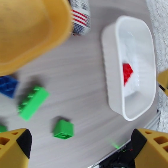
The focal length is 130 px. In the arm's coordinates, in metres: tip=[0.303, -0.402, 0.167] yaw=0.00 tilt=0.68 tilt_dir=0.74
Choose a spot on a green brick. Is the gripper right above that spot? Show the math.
Green brick: at (33, 102)
Where the gripper would land: (39, 106)
Offset right in the picture ≈ -0.011 m
Offset up in the picture ≈ 0.007 m
Picture right, in the arm's axes = (cos(yaw), sin(yaw)) = (cos(0.00), sin(0.00)) = (1.000, 0.000)
Picture up, in the arm's axes = (-sin(yaw), cos(yaw)) = (0.000, 1.000)
Move = offset right × picture right + offset up × picture up = -0.011 × (1.000, 0.000) + 0.007 × (0.000, 1.000) = (-0.011, 0.007) m
New position = tip + move = (0.303, -0.402) + (-0.011, 0.007) = (0.292, -0.395) m
Distance to move = √((-0.011)² + 0.007²) = 0.013 m
Lined up (within 0.02 m)? 0.013 < 0.02, so yes
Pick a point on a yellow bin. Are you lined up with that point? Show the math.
Yellow bin: at (14, 29)
Where the gripper would land: (39, 106)
Offset right in the picture ≈ -0.044 m
Offset up in the picture ≈ 0.133 m
Picture right, in the arm's axes = (cos(yaw), sin(yaw)) = (cos(0.00), sin(0.00)) = (1.000, 0.000)
Picture up, in the arm's axes = (-sin(yaw), cos(yaw)) = (0.000, 1.000)
Move = offset right × picture right + offset up × picture up = -0.044 × (1.000, 0.000) + 0.133 × (0.000, 1.000) = (-0.044, 0.133) m
New position = tip + move = (0.303, -0.402) + (-0.044, 0.133) = (0.259, -0.269) m
Distance to move = √((-0.044)² + 0.133²) = 0.140 m
Lined up (within 0.02 m)? 0.140 ≥ 0.02, so no
